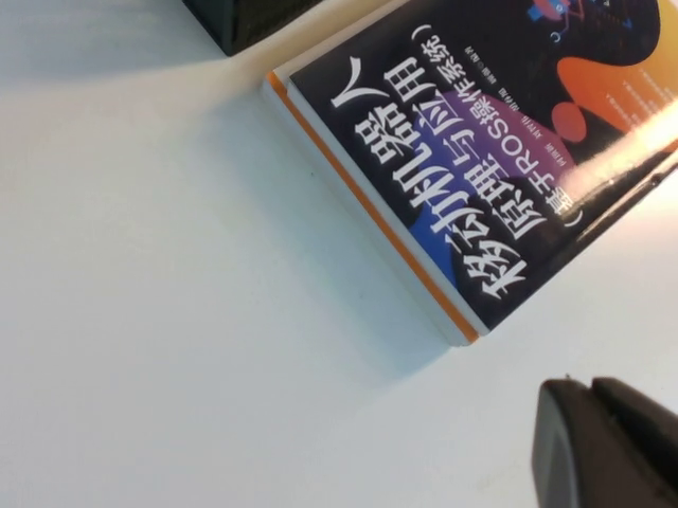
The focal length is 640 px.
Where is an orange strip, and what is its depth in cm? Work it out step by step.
Pixel: (469, 332)
Opposite edges: (268, 75), (475, 340)
Size in the image = sqrt((475 - 268)^2 + (340 - 75)^2) = 336 px
Real size ≈ 18.9 cm
Depth = focal length * real size / size in the image = 640 * 18.9 / 336 = 36.0 cm
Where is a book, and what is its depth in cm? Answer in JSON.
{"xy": [491, 131], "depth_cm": 36.6}
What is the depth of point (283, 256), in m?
0.369
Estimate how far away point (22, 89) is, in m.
0.369
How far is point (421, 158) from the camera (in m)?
0.354
